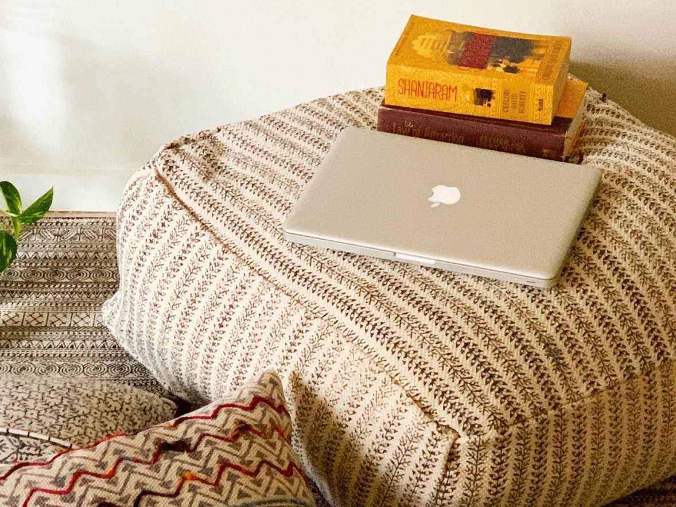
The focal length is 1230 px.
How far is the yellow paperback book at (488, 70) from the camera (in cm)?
148.3
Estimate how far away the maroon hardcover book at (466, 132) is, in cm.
149.4
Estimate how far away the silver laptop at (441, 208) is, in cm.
138.8
